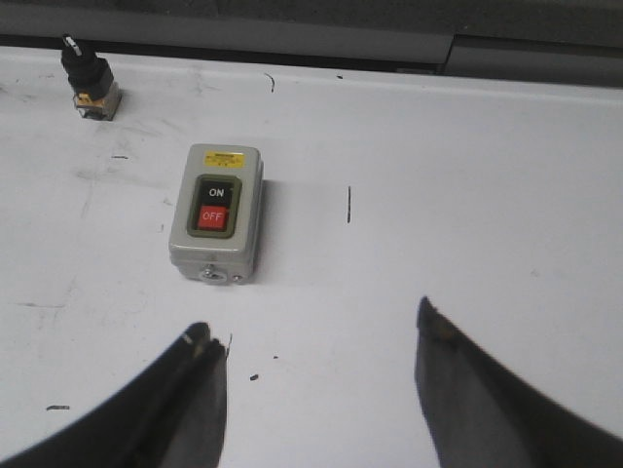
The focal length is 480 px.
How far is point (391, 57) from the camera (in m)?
0.490
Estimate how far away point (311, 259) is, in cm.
38.2
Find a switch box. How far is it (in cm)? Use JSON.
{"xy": [212, 239], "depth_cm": 33.1}
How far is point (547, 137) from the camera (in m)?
0.456
